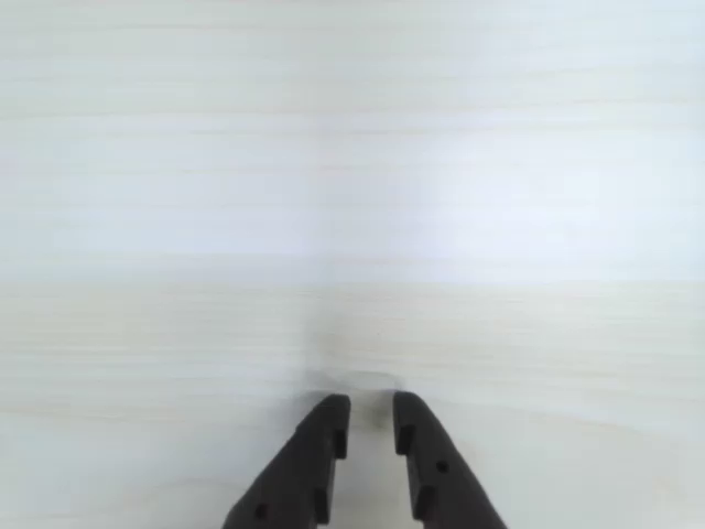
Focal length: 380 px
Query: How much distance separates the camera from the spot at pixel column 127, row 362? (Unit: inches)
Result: Looks like 5.7 inches.
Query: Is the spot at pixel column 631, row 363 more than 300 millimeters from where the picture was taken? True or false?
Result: false
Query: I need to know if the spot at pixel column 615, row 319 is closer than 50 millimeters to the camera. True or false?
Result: false
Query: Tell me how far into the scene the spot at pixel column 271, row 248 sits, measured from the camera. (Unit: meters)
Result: It's roughly 0.140 meters from the lens.
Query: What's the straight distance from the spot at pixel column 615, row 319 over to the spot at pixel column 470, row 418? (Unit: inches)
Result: Estimated: 2.3 inches.
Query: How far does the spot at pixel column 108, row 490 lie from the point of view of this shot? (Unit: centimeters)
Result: The depth is 14.6 centimeters.
